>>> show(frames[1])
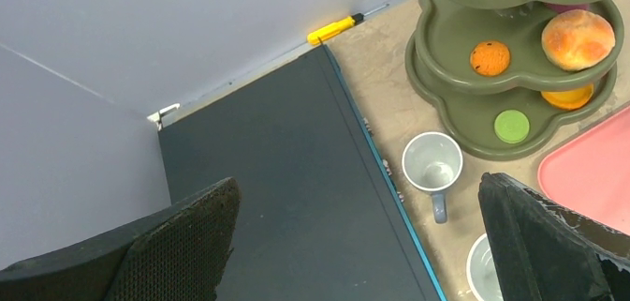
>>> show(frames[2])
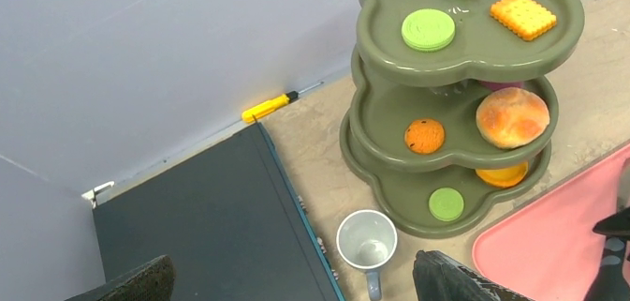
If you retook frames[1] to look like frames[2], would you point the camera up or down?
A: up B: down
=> A
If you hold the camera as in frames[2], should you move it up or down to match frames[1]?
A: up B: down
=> B
